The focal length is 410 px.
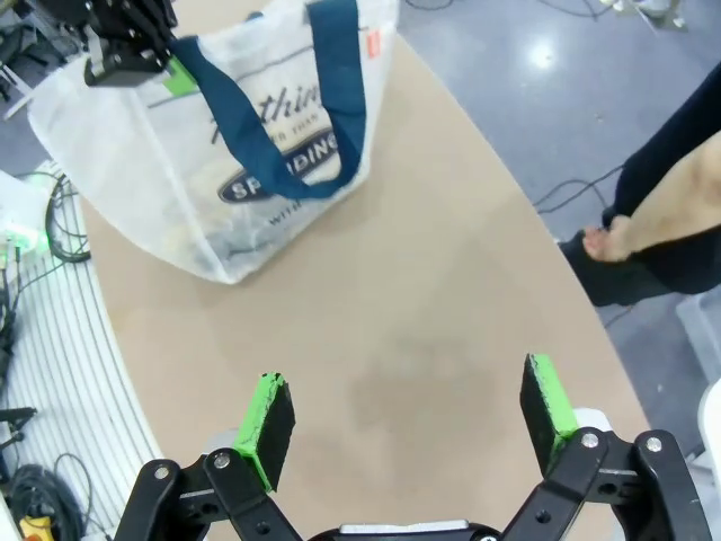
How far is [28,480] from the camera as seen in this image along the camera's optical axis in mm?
493

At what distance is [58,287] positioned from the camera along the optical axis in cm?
59.5

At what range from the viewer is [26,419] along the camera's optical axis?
53.5 cm

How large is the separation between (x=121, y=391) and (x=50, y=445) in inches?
7.92

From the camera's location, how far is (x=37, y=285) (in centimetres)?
60.5

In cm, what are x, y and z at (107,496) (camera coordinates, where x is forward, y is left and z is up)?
(49.5, 38.2, -33.1)

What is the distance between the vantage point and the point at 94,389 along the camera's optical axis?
0.54m

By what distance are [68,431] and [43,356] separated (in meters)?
0.14

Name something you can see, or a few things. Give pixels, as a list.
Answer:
- bag (135, 147)

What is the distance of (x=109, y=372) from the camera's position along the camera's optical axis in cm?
54.4

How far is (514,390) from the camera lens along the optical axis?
0.45m

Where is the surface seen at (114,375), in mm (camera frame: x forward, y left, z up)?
(543, 365, -142)

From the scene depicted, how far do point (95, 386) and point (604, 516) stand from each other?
0.74 m

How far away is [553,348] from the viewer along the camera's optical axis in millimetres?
448
